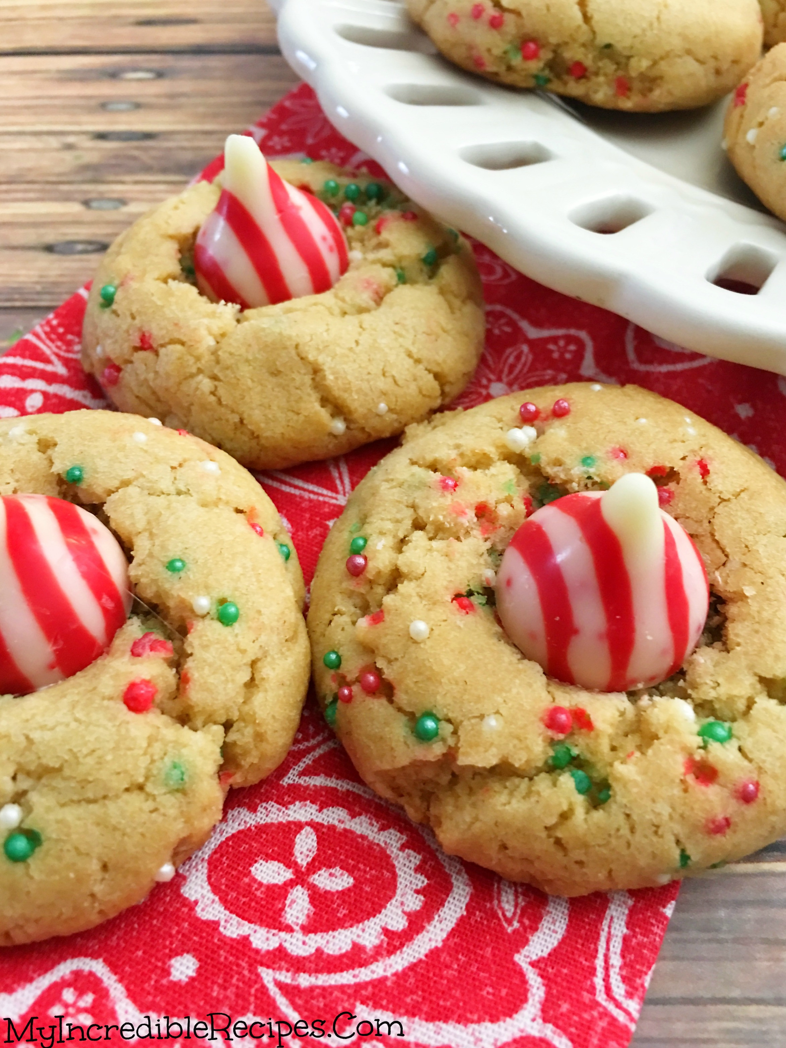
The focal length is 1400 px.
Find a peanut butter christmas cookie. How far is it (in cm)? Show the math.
Position in the image: (284, 312)
Edges: (86, 316), (482, 306)
Size in pixels = √((482 - 86)² + (316 - 306)²) = 396 px
Physical size ≈ 5.7 cm
Depth = focal length · physical size / size in pixels = 1400 · 5.7 / 396 = 20.2 cm
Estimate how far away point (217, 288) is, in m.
0.202
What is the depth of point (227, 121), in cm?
25.2
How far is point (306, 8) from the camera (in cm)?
21.6
